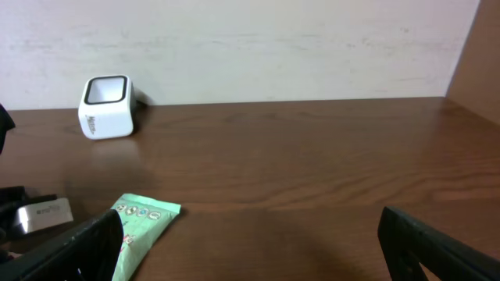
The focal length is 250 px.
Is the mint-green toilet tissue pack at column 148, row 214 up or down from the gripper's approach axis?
Down
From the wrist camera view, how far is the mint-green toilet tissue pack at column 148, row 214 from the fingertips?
About 8.5 inches
